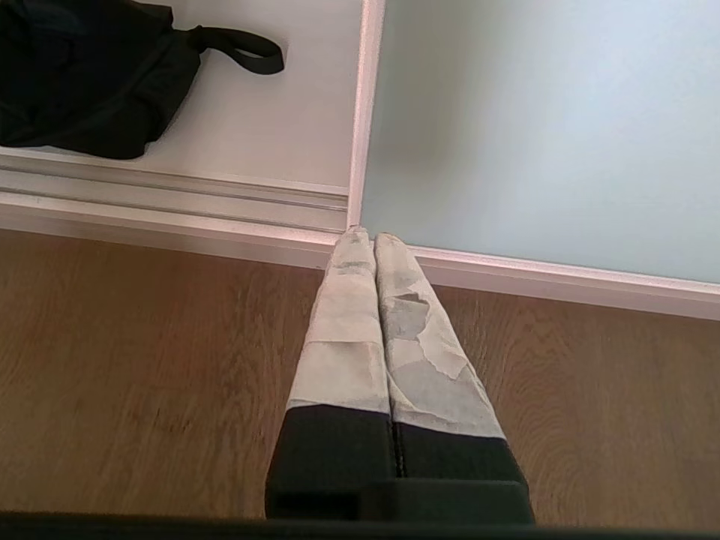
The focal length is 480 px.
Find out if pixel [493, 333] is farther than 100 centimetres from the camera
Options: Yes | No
No

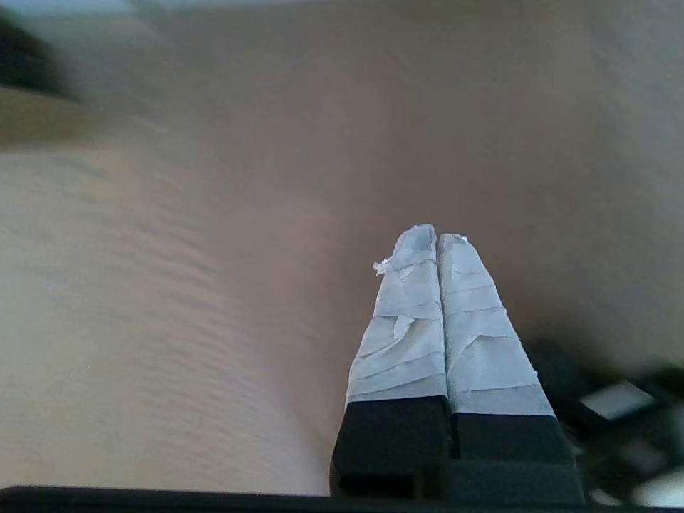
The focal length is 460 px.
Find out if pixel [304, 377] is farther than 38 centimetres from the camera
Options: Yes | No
Yes

